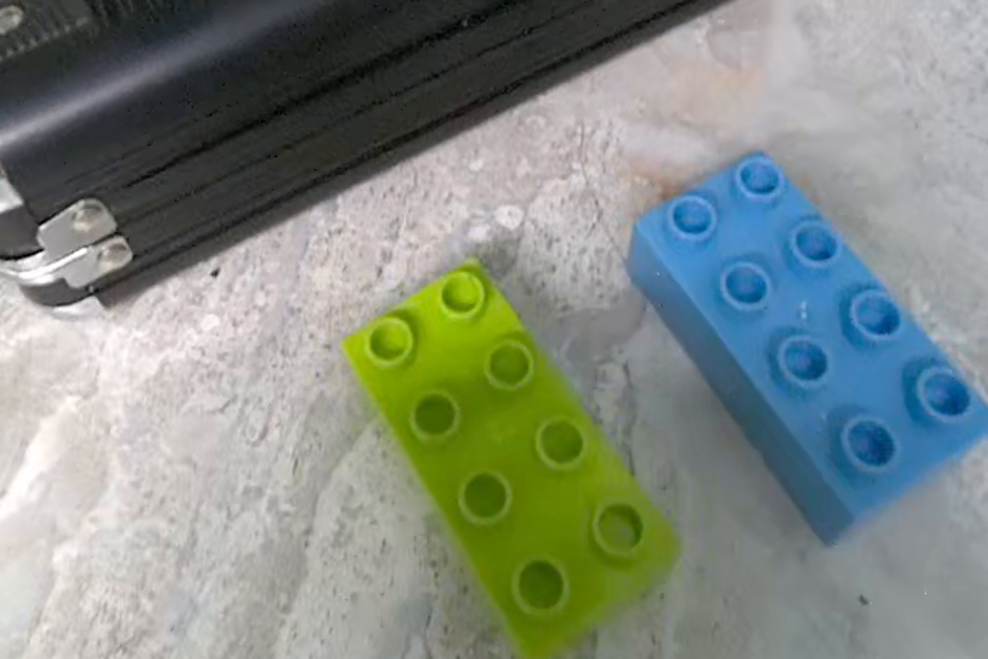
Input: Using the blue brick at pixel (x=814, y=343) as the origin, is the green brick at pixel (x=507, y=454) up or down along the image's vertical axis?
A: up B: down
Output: B: down
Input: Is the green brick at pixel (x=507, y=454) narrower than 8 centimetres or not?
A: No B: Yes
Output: B: Yes
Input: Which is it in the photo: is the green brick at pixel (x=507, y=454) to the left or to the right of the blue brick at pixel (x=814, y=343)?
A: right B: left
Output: B: left
